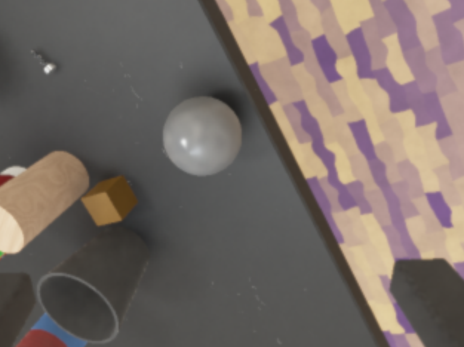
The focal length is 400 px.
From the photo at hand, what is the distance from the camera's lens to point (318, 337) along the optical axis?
391 mm

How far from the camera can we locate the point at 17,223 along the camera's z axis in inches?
11.77

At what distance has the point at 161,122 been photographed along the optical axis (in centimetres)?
32.2

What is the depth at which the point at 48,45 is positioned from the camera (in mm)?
316

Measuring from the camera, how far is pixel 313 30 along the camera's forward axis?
1145 millimetres

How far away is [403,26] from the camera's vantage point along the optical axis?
1076 mm

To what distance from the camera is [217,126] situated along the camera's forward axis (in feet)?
0.846

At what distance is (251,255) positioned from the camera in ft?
1.197

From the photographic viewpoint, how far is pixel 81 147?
36.0cm
